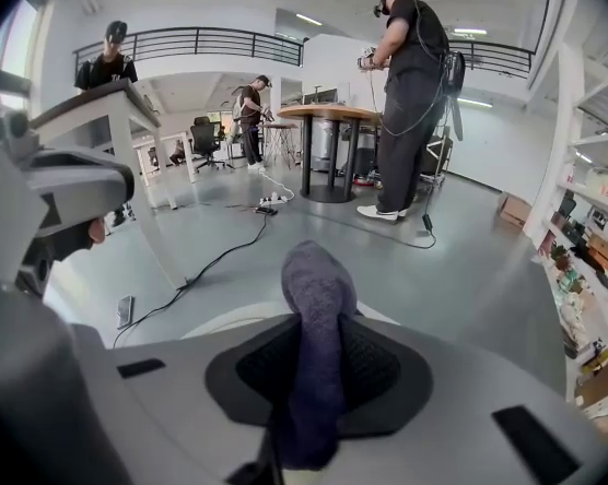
(1) I need to know if the point at (395, 248) is closer than 0.4 metres to the camera. True or false?
Solution: False
(2) From this vantage point, how far off is the point at (232, 177) in meters?
Solution: 2.22 metres
(3) How far into the scene is the point at (189, 189), counting from the camera in meters?
Solution: 1.82 metres
(4) As seen in the photo, which lies farther from the camera: the point at (203, 153) or the point at (448, 257)?
Solution: The point at (203, 153)
(5) Estimate how far the point at (448, 257) lies from the point at (367, 146) in the physical scene. Measure in meters.
Solution: 1.49 metres
(6) Could you check if the point at (367, 146) is closer to the camera than 2.9 metres? True or false?
Solution: True
